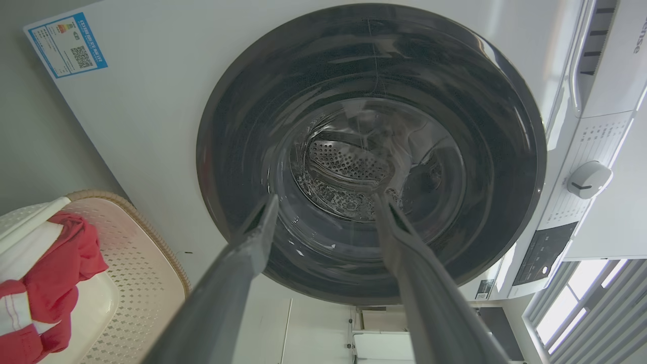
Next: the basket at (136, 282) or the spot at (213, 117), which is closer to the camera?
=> The spot at (213, 117)
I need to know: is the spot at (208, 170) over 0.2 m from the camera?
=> Yes
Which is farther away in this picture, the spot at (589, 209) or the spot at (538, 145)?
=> The spot at (589, 209)
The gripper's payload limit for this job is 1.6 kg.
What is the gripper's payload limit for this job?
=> 1.6 kg
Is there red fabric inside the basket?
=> Yes, there is red fabric in the basket.
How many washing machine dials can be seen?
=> One dial can be seen.
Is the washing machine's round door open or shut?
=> Shut
